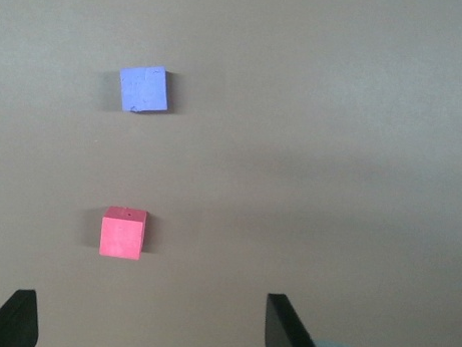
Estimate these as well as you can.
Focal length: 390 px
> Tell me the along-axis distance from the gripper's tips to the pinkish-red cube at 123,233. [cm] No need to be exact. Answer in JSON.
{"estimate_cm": 40}
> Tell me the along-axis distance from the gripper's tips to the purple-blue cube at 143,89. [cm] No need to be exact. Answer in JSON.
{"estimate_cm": 39}
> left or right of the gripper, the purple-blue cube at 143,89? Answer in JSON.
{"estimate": "left"}
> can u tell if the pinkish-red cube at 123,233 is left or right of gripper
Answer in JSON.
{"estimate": "left"}
